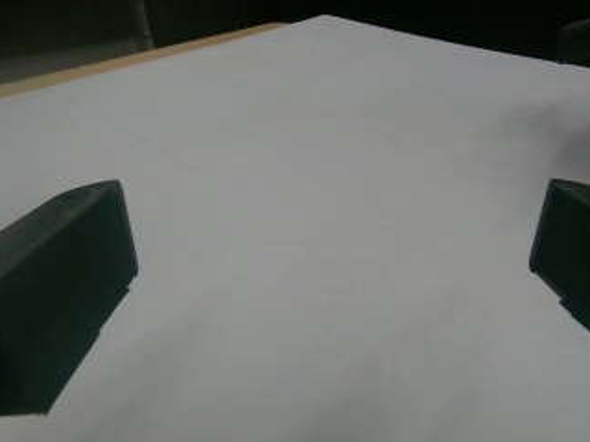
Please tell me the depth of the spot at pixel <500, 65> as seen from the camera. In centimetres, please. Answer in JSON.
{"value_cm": 44.9}

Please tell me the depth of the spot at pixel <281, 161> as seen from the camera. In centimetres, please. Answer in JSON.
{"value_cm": 25.9}

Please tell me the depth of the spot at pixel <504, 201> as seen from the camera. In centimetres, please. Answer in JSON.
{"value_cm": 22.7}

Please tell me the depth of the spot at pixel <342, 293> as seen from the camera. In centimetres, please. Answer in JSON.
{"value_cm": 17.2}

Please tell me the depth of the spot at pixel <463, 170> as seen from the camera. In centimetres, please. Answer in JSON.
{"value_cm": 25.4}

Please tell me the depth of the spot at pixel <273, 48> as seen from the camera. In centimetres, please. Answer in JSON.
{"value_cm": 47.0}

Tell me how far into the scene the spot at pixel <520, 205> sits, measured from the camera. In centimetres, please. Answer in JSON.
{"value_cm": 22.4}

